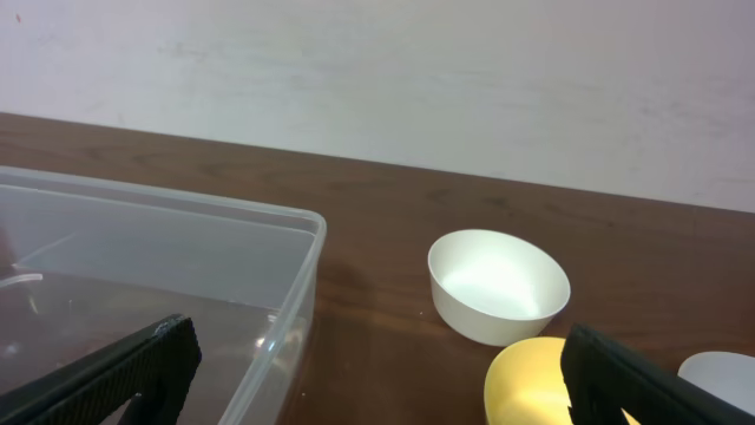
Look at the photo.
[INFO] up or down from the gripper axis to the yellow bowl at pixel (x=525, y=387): down
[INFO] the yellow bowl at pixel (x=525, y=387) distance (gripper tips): 22.8 centimeters
